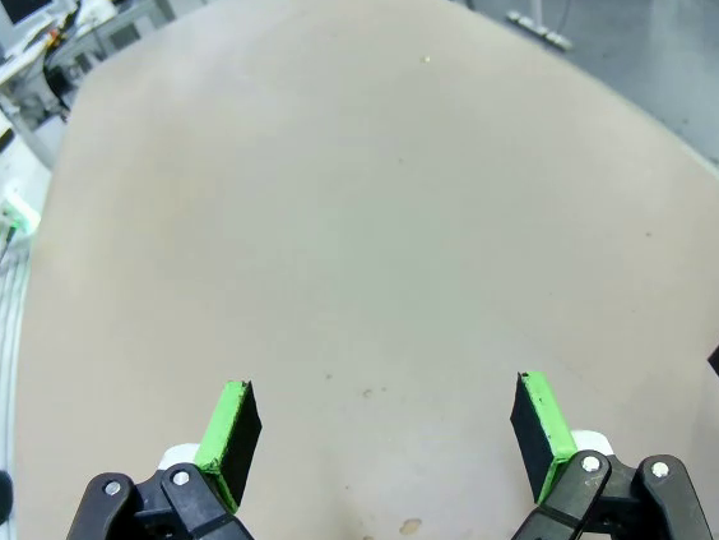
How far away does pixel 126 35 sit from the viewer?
1778 millimetres

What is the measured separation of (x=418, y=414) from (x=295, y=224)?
177mm

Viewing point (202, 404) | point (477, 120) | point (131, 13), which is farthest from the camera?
point (131, 13)

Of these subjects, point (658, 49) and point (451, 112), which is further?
point (658, 49)

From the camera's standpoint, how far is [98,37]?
1.679 m

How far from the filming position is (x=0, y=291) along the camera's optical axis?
26.52 inches

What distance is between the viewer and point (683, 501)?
66mm

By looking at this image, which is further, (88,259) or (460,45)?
(460,45)

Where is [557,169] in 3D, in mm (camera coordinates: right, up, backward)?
(147, 75, -318)

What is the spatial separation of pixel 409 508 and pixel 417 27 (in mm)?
511

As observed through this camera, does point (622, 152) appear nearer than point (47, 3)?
Yes

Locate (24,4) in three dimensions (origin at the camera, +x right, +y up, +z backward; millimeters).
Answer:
(-2165, 1714, -2064)

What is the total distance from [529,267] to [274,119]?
0.991 feet

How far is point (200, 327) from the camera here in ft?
1.031

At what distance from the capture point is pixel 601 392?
219mm

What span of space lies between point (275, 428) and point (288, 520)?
5.5 centimetres

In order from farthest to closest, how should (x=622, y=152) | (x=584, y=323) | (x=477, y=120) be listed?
(x=477, y=120) → (x=622, y=152) → (x=584, y=323)

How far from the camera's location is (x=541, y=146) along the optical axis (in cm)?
33.7

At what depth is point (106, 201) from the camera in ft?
1.492

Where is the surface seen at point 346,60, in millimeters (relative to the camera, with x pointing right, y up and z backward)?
(-15, 238, -492)

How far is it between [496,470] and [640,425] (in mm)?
81

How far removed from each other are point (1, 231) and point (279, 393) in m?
0.767

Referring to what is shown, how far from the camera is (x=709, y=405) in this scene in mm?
193
